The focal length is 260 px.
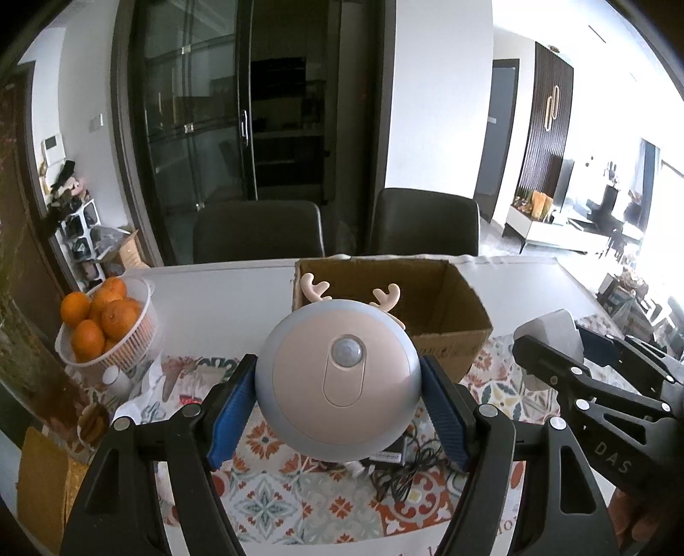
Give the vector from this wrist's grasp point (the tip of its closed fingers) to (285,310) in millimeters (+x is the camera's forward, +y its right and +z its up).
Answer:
(377, -105, -3)

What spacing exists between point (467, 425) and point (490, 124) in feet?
12.826

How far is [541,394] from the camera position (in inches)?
13.63

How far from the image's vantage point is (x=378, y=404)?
0.295ft

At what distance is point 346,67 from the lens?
3.570 ft

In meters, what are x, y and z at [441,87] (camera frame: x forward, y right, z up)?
(1.004, 0.545, 1.079)

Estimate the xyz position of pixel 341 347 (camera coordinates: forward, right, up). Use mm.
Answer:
(96, 1, -21)

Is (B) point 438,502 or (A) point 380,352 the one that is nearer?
(A) point 380,352

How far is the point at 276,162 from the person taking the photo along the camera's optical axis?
2.840 m

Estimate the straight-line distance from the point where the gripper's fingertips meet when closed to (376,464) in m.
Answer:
0.227

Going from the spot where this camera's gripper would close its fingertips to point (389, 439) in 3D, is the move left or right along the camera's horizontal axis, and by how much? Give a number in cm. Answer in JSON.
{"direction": "right", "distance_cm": 2.0}

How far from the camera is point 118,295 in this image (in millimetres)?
365

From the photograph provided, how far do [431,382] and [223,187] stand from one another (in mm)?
1607

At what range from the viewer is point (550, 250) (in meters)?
2.233

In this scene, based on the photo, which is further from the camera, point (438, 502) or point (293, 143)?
point (293, 143)

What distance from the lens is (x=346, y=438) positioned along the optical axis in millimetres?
86

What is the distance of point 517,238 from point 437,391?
2970mm

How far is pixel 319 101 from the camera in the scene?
243.3 centimetres

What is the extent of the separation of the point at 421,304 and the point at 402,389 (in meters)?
0.358

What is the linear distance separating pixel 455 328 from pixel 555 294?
491 mm

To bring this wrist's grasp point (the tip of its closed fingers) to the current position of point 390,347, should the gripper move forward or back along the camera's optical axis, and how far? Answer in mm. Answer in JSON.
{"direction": "back", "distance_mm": 31}

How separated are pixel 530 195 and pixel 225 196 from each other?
2.915m

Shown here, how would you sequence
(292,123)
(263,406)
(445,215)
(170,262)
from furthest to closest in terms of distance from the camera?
(292,123)
(170,262)
(445,215)
(263,406)

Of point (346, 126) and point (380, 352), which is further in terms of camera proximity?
point (346, 126)

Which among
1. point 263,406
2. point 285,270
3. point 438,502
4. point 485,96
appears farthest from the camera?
point 485,96

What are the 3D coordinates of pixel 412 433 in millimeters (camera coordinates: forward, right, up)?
(320, 103, -200)

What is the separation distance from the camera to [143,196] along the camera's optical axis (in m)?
1.266
